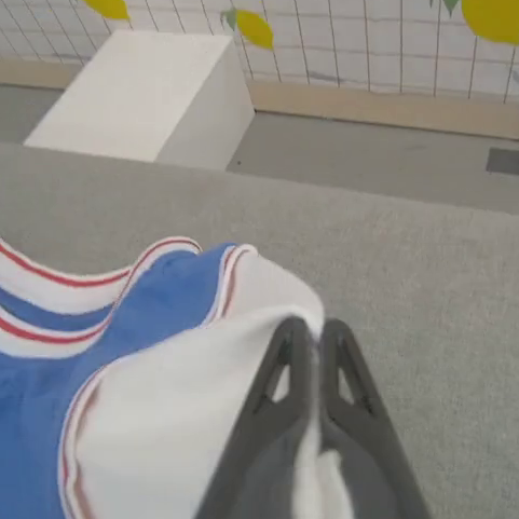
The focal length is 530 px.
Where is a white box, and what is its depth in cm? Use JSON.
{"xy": [151, 106], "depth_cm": 75.6}
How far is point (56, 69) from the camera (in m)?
1.019
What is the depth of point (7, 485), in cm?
20.7
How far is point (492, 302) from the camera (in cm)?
26.8
